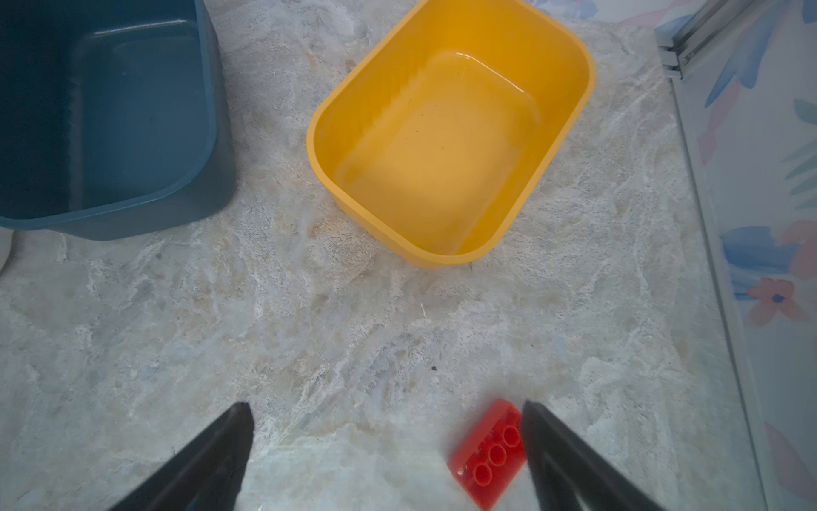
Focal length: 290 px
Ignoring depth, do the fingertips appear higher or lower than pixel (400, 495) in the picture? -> higher
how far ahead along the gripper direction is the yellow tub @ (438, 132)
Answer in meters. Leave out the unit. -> 0.251
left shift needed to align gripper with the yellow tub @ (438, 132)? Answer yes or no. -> no
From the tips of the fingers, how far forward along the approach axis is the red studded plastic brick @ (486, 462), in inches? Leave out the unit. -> 2.3
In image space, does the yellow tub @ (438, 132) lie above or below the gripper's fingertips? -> above
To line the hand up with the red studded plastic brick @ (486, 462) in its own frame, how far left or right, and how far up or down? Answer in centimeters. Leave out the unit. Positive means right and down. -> (7.3, 13.0)
